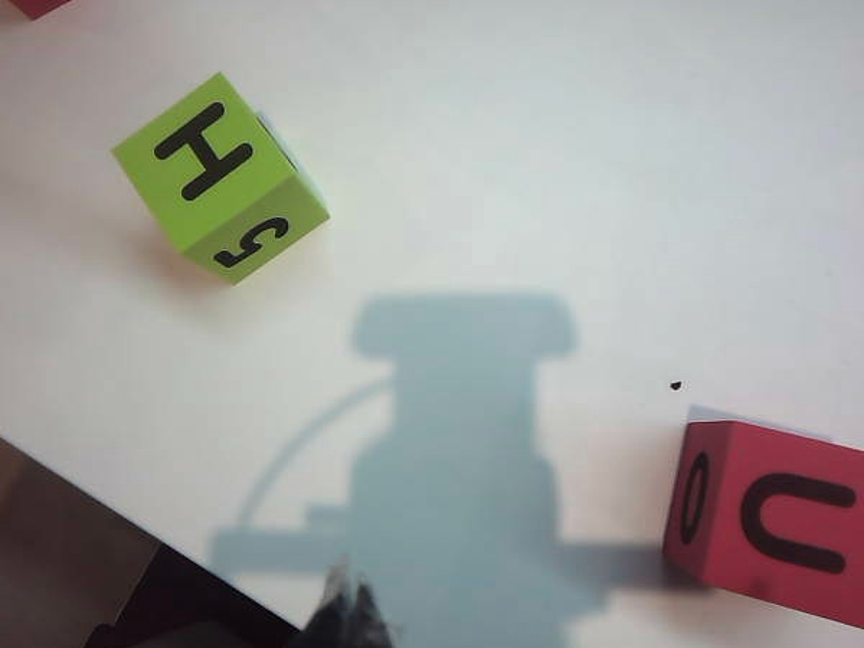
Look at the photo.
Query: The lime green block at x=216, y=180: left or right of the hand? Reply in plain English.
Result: In the photo, the lime green block at x=216, y=180 is found to the left of the gripper.
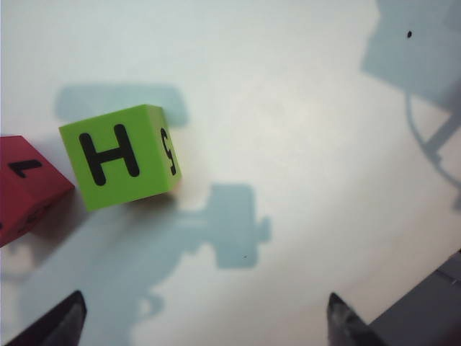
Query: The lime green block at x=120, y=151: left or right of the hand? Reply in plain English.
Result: In the photo, the lime green block at x=120, y=151 is found to the left of the gripper.
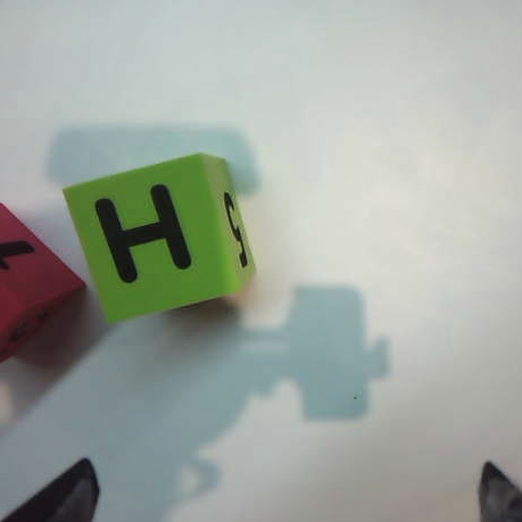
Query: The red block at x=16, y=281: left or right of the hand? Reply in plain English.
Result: In the photo, the red block at x=16, y=281 is found to the left of the gripper.
